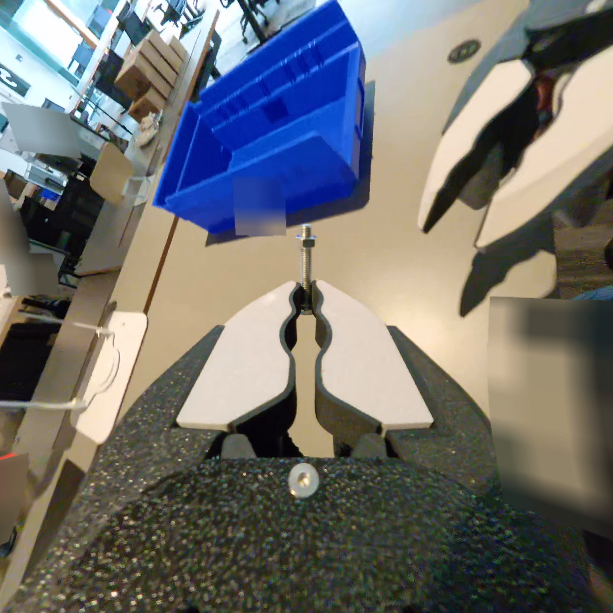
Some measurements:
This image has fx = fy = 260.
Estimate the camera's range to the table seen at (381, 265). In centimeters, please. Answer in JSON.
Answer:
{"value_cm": 28.2}
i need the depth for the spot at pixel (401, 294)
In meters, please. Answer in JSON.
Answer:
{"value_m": 0.261}
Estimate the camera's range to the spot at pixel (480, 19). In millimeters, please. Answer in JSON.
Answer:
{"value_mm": 314}
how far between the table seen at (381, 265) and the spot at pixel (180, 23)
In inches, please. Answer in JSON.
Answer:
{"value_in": 257.4}
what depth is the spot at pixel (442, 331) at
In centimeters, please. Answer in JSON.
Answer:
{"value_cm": 23.3}
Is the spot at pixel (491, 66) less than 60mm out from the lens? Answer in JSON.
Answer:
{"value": false}
